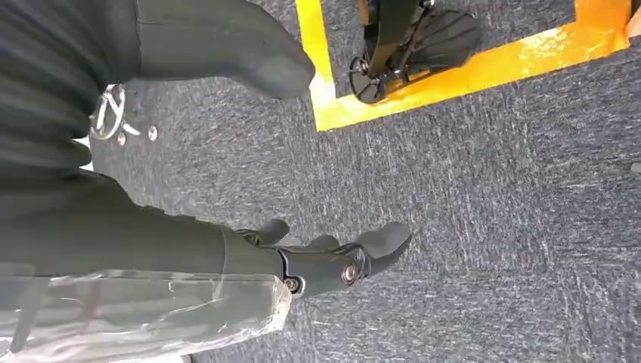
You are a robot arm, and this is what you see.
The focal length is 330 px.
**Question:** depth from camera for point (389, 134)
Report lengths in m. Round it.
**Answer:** 0.64 meters

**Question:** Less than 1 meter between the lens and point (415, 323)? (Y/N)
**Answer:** Y

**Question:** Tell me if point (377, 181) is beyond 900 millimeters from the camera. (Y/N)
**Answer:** N

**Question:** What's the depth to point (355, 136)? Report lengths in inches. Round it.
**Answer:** 27 inches

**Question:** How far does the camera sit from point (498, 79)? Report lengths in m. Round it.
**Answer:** 0.53 meters

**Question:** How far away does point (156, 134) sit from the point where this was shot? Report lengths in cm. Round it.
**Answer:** 107 centimeters

